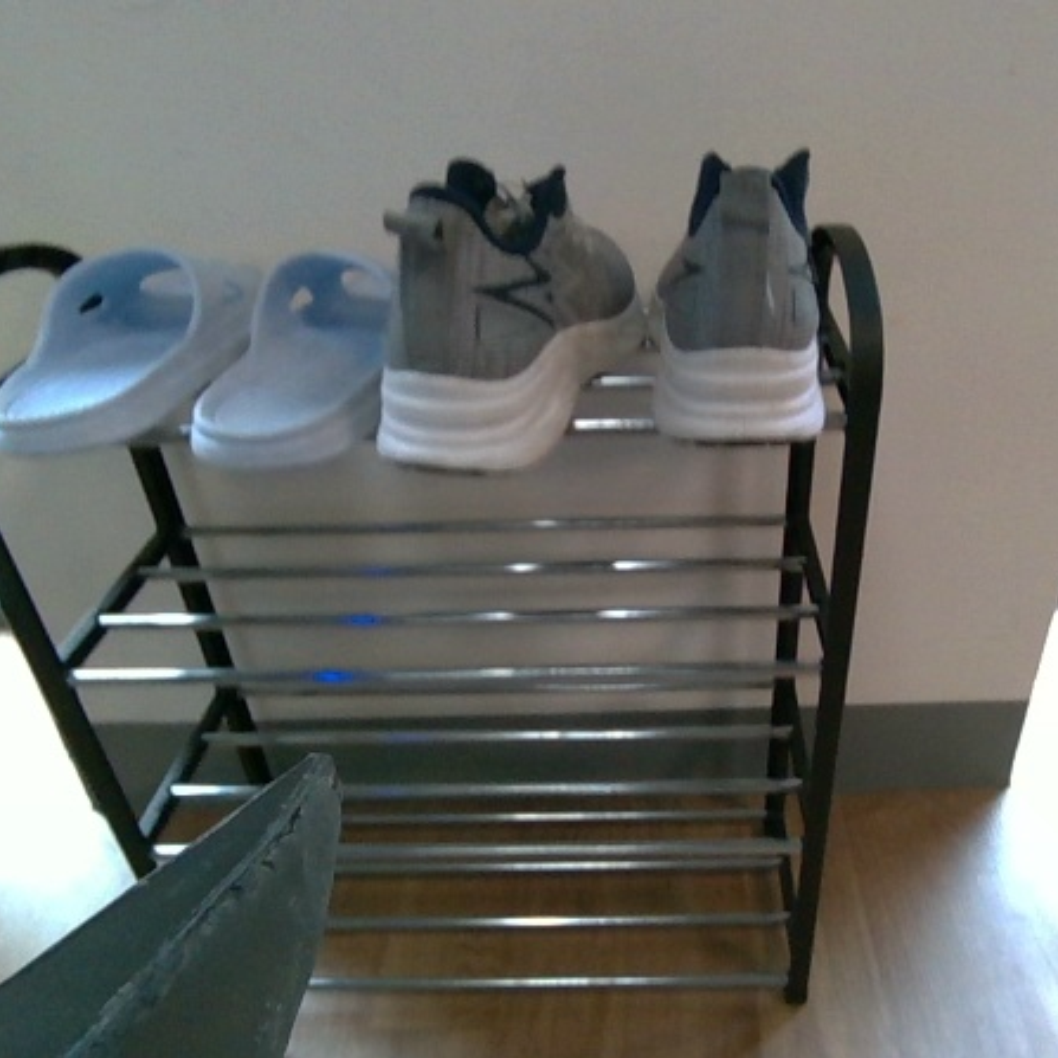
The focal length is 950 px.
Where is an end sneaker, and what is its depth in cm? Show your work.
Pixel: (517, 308)
Edge pixels: (507, 466), (519, 194)
Size in the image = sqrt((519 - 507)**2 + (466 - 194)**2) = 272 px
Physical size ~ 12.0 cm
Distance from the camera = focal length * physical size / size in the image = 950 * 12.0 / 272 = 41.9 cm
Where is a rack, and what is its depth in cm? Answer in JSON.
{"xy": [600, 827], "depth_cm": 83.5}
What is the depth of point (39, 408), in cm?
46.7
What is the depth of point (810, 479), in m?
0.668
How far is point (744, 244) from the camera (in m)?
0.408
